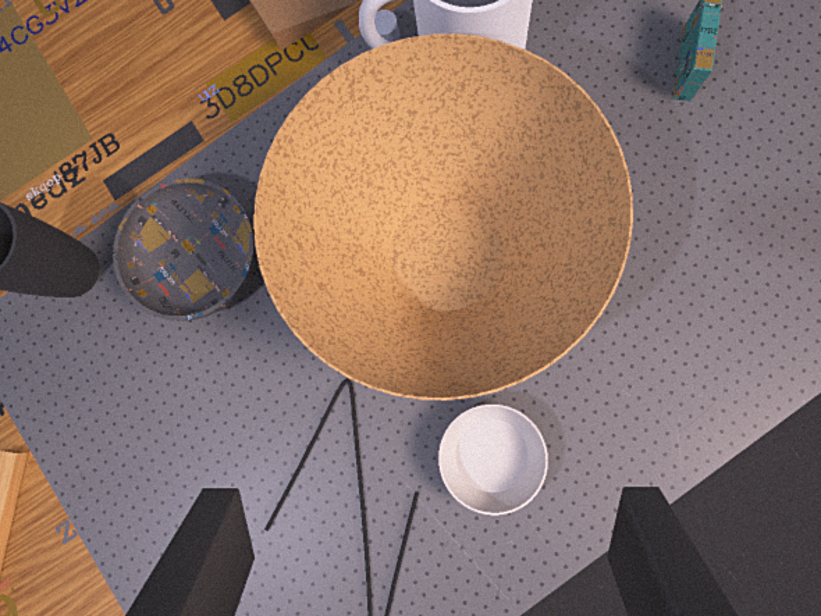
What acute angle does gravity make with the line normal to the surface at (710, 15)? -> 1°
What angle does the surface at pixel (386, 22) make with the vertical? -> 89°
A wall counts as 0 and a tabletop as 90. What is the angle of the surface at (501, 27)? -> 0°
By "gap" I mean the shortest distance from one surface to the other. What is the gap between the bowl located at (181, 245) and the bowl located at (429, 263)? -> 0.055 m
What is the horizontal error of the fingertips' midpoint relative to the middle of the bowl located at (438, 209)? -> 0.122 m
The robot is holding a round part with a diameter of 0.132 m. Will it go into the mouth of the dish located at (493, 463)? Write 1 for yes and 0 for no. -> 0
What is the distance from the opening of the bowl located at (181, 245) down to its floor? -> 0.022 m
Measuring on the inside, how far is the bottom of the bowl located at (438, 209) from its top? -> 0.090 m
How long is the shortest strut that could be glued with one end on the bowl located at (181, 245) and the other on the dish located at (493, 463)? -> 0.167 m
